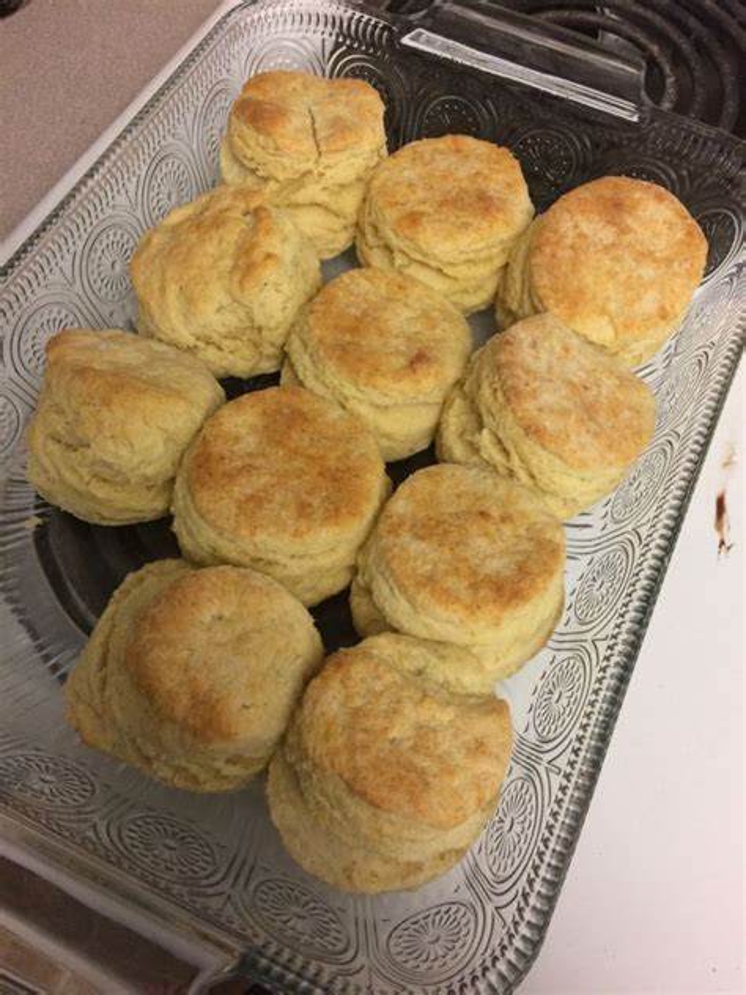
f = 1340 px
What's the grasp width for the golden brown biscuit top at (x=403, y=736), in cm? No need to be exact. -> 6 cm
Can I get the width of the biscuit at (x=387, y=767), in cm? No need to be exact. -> 6 cm
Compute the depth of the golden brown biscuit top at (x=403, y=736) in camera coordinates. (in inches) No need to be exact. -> 14 in
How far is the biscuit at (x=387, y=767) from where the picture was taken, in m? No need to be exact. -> 0.36 m
